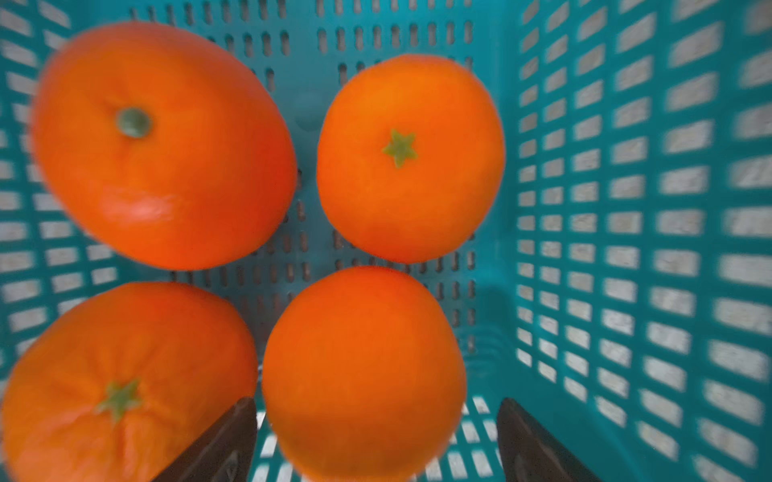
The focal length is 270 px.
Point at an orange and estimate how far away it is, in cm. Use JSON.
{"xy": [411, 166], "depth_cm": 9.1}
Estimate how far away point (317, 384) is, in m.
0.086
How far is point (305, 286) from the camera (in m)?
0.158
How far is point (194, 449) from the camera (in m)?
0.069
